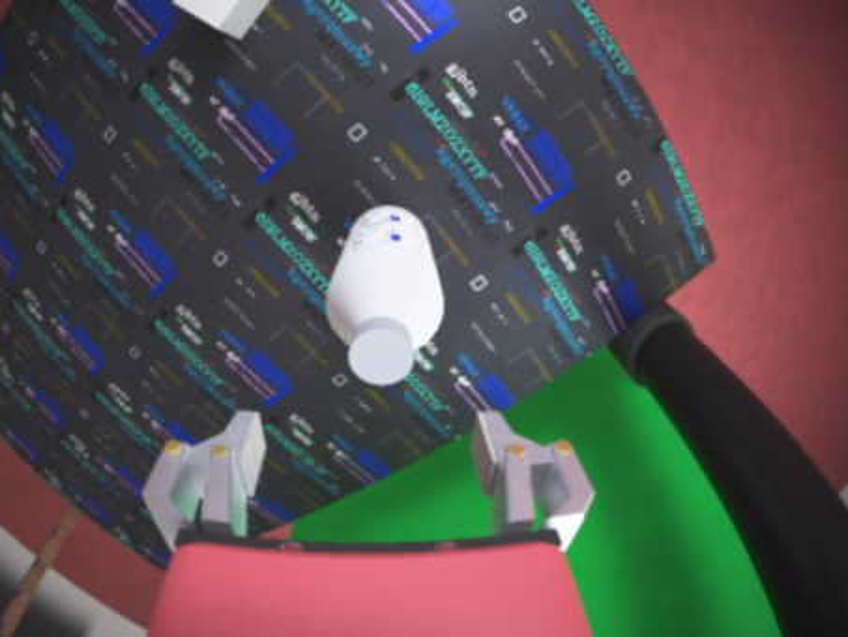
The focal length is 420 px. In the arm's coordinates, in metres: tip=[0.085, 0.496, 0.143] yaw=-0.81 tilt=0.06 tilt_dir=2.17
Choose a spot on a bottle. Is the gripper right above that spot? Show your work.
Bottle: at (384, 295)
Going straight down, the gripper lands at: (376, 339)
Error right in the picture ≈ 0.003 m
Error up in the picture ≈ 0.010 m
Picture right, in the arm's axes = (cos(yaw), sin(yaw)) = (cos(-0.81), sin(-0.81)) = (0.689, -0.724)
Picture up, in the arm's axes = (-sin(yaw), cos(yaw)) = (0.724, 0.689)
Move = error right · picture right + error up · picture up = 0.003 · (0.689, -0.724) + 0.010 · (0.724, 0.689) = (0.009, 0.005) m
Goal = tip + move = (0.085, 0.496) + (0.009, 0.005) = (0.094, 0.501) m
Distance to move = √(0.009² + 0.005²) = 0.010 m
Lined up (within 0.02 m)? 0.010 < 0.02, so yes
